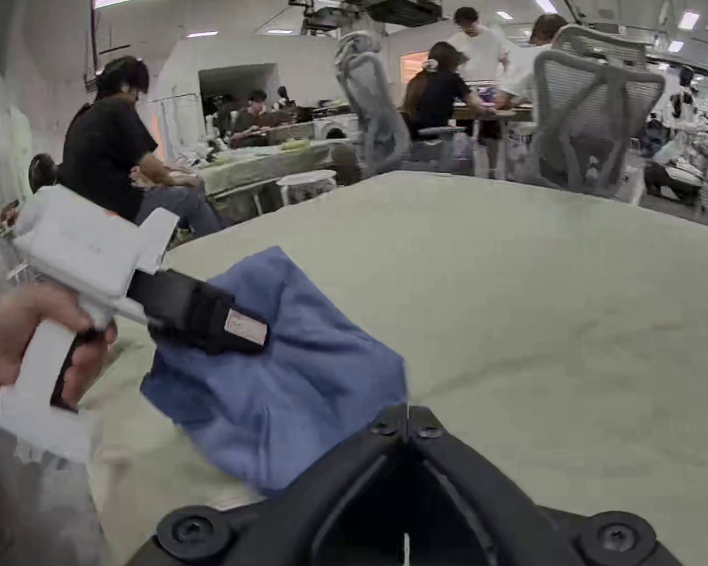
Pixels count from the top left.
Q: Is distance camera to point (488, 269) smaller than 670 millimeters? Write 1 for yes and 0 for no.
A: 1
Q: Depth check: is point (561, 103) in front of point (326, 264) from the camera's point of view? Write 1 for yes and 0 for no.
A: 0
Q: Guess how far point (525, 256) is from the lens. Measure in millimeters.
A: about 443 millimeters
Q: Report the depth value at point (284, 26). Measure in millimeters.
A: about 5437 millimeters
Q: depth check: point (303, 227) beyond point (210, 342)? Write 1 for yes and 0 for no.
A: 1
